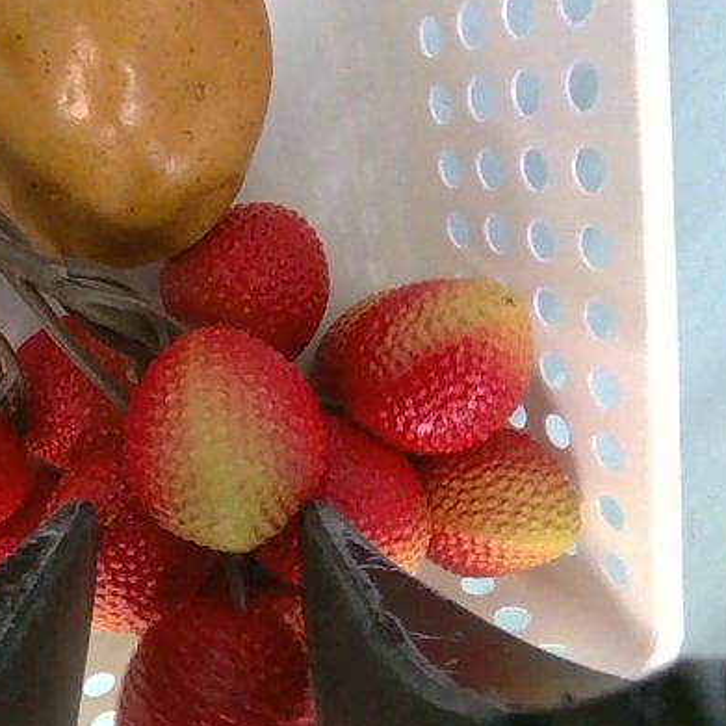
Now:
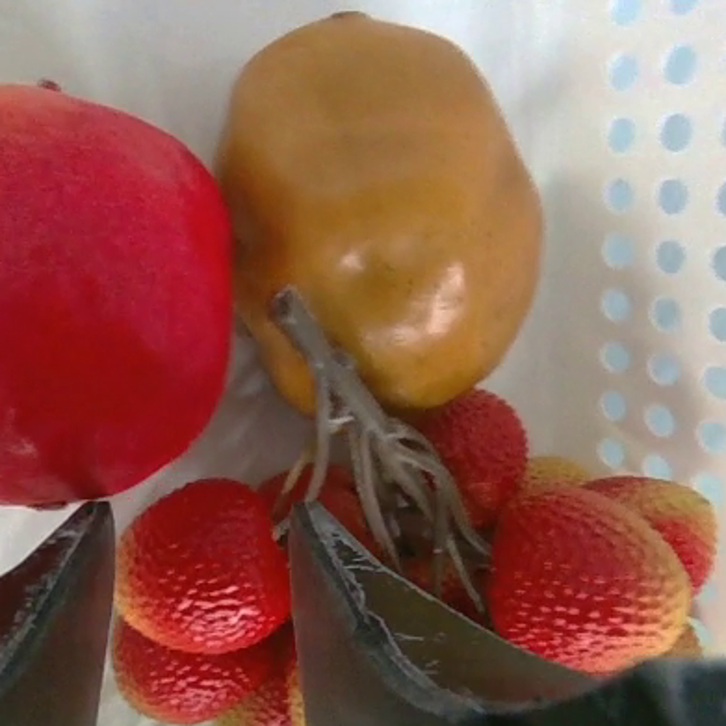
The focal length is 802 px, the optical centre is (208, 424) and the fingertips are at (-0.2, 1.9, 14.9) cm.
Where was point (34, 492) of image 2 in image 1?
out of view
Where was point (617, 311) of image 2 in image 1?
[440, 108]
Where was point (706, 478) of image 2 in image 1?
[545, 291]
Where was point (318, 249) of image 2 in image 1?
out of view
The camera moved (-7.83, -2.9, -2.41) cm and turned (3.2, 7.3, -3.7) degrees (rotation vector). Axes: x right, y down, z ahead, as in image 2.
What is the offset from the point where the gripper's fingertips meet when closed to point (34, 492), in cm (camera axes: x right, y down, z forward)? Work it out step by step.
Same point in image 1: out of view, so can't triangulate
Depth by eye ~ 13.8 cm
Right of the camera = (x - centre x) * depth / focal length = (34 - 208) * 13.8 / 802 = -3.0 cm
Down from the camera = (y - centre y) * depth / focal length = (492 - 424) * 13.8 / 802 = 1.2 cm
Offset = (right, down, depth) - fingertips = (-3.0, 1.2, 13.8) - (-0.2, 1.9, 14.9) = (-2.8, -0.7, -1.1) cm
Would the fingertips close on that exact spot? maybe
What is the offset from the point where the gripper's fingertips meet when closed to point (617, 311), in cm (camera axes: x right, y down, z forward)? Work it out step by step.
Same point in image 1: (440, 108)
Lens distortion: small
Without the rotation = (440, 108) rotated by (-3.2, -7.3, 3.7) degrees = (347, 179)
Parallax in x = 347 - 617 = -270 px
Pixels from centre = 347 - 208 = 139 px
Depth = (focal length * move right - pixels from centre * move ahead) / parallax = (802 * (-7.83) - 139 * (-2.41)) / (-270) = (-6279.66 - (-334.99)) / (-270) = -5944.67 / (-270) = 22.0 cm
Right of the camera = (x - centre x) * depth / focal length = (617 - 208) * 22.0 / 802 = 11.2 cm
Down from the camera = (y - centre y) * depth / focal length = (311 - 424) * 22.0 / 802 = -3.1 cm
Offset = (right, down, depth) - fingertips = (11.2, -3.1, 22.0) - (-0.2, 1.9, 14.9) = (11.4, -5.0, 7.1) cm
Would the fingertips close on that exact spot? no
